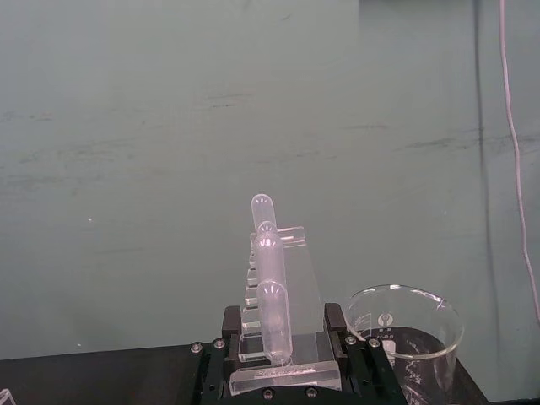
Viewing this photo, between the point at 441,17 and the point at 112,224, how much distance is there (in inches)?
31.93

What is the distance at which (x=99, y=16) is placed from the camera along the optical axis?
0.617m

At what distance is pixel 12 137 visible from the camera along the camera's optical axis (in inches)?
27.33

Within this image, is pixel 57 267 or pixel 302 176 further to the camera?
pixel 57 267

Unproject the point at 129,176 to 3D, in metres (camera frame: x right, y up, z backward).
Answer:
(-0.306, 0.059, -0.727)

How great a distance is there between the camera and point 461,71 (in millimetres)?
654

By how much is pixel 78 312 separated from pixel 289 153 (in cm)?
67.7

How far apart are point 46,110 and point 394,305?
738 mm

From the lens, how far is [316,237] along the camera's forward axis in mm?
786

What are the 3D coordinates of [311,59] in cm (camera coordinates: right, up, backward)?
(8.4, 28.1, -64.5)

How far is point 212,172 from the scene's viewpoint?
0.725 meters

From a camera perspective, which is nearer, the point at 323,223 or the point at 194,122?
the point at 194,122

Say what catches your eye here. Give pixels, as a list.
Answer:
- stand (283, 338)
- larger glass beaker (405, 333)

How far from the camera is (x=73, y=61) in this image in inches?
25.32

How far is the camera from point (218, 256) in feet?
2.629

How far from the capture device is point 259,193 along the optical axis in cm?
74.3

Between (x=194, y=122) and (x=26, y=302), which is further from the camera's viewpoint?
(x=26, y=302)

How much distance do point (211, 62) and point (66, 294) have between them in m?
0.667
